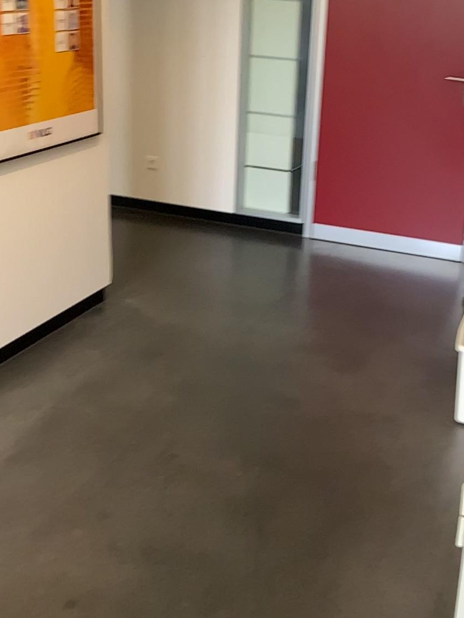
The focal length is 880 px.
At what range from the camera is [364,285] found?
15.1 ft

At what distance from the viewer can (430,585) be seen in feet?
8.13

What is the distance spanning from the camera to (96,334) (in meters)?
3.90

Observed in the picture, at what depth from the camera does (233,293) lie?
14.5 ft

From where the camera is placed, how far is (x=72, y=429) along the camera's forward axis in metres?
3.18

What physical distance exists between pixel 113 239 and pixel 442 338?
188cm

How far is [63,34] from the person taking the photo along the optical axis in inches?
139

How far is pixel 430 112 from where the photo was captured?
4827mm

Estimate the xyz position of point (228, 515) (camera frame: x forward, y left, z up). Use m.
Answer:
(2.74, 0.01, -0.62)

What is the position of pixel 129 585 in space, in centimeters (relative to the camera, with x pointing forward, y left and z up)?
(244, 27, -74)

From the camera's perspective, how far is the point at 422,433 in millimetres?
3242

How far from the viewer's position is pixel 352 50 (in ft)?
15.9

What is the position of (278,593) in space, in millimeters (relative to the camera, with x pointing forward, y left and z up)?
(2424, -125, -756)

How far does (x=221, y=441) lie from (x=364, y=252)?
2.12m
